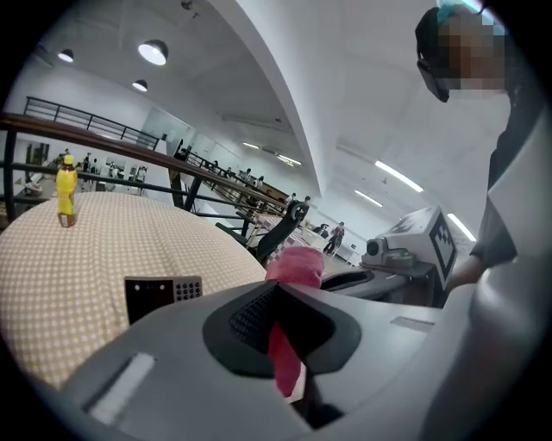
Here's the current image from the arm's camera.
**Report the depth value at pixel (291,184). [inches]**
245.6 in

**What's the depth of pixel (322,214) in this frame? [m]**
6.161 m

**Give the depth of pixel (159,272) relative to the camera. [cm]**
29.4 cm

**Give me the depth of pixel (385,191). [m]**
4.608 m

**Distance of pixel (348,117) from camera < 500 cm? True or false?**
True

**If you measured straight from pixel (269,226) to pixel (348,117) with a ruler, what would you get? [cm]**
335.2 cm

